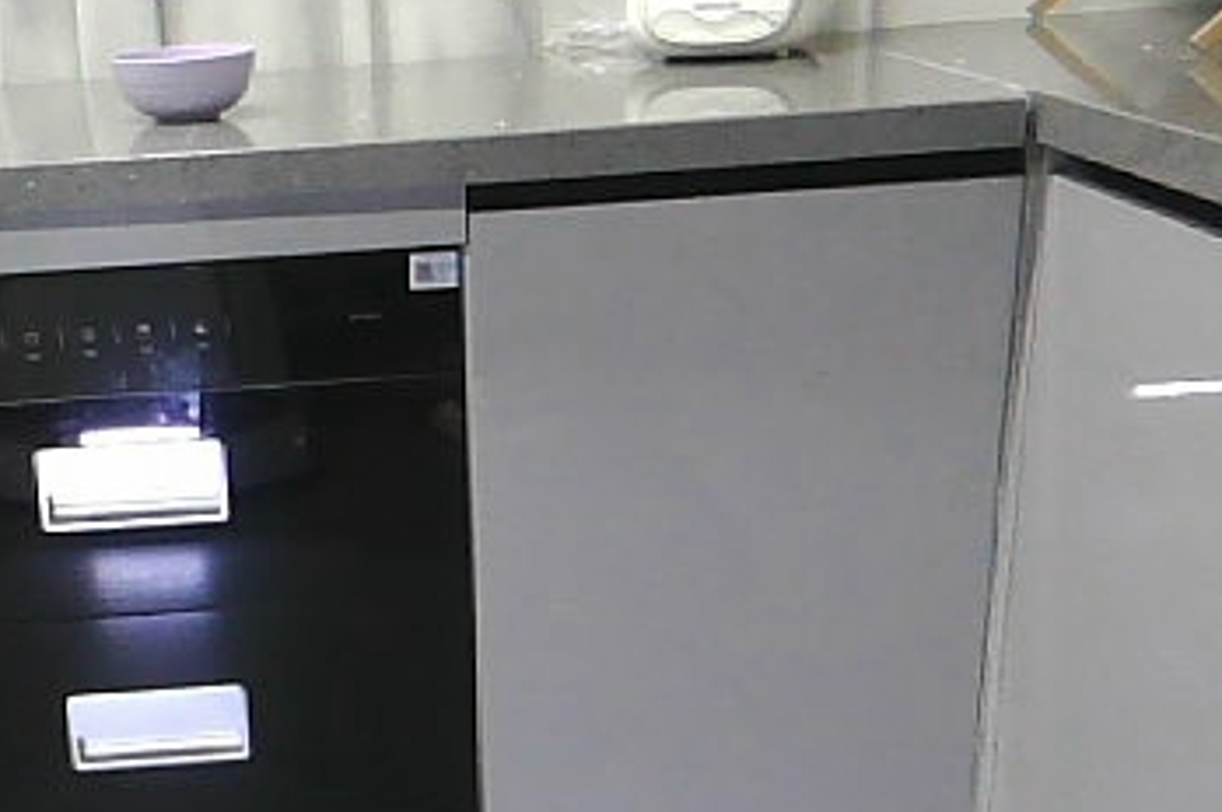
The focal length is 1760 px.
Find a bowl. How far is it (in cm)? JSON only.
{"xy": [180, 82], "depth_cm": 152.9}
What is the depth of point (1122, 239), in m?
1.28
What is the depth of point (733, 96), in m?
1.51
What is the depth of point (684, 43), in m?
1.75
